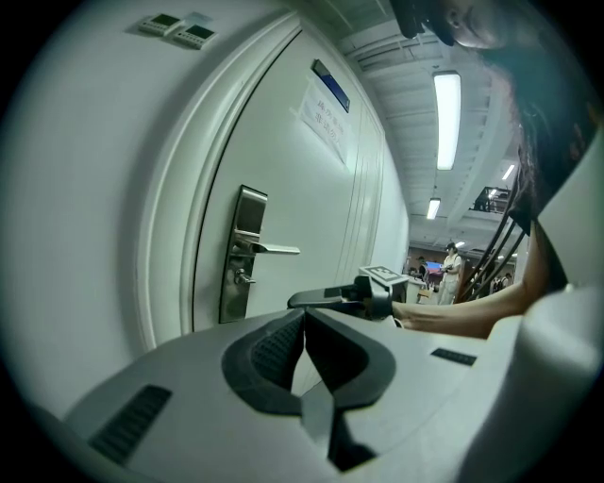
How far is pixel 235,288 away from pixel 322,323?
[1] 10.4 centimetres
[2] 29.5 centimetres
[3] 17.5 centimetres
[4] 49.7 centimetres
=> 2
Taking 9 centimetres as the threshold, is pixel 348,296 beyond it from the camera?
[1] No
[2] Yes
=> 2
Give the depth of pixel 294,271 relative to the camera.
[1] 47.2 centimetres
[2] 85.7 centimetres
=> 1
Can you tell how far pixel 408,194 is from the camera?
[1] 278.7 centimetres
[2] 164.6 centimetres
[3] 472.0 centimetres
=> 1
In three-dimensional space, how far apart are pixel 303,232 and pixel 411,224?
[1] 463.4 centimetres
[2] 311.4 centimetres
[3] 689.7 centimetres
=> 1
